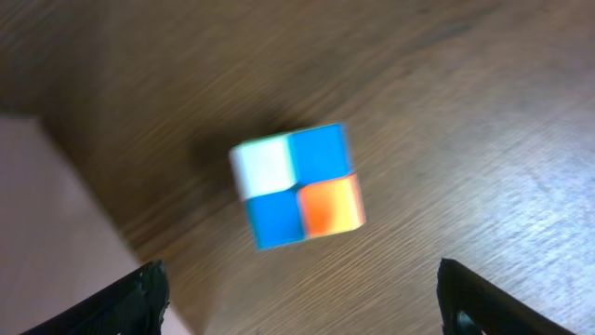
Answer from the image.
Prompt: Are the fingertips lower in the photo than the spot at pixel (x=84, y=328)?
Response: no

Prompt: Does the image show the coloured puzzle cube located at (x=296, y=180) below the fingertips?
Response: no

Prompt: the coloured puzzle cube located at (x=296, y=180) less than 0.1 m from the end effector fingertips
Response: yes

